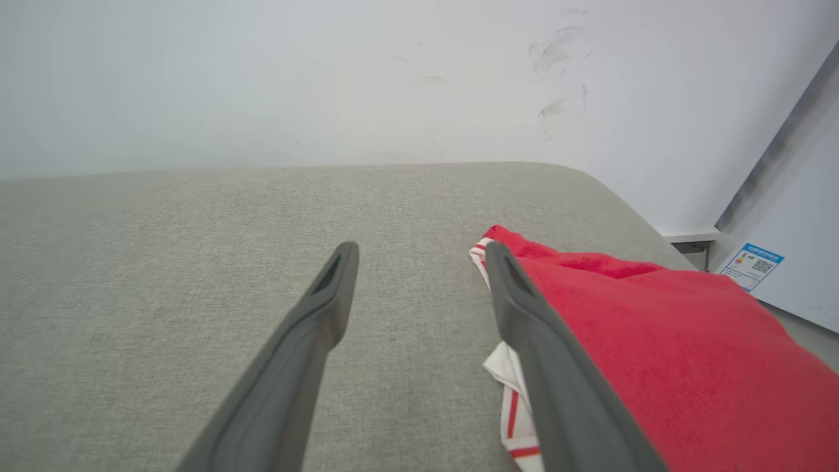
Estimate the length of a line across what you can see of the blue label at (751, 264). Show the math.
Actual span ≈ 8.7 cm
Edge pixels: (737, 252), (765, 277)
Span in pixels = √((765 - 737)² + (277 - 252)²) = 38 px
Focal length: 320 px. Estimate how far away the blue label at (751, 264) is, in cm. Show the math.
Depth = focal length × actual span / span in pixels = 320 × 8.7 / 38 = 73.3 cm
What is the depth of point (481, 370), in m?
0.188
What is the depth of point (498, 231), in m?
0.253
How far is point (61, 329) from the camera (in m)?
0.191
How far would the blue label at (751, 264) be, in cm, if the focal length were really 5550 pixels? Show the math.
Depth = focal length × actual span / span in pixels = 5550 × 8.7 / 38 = 1270.7 cm
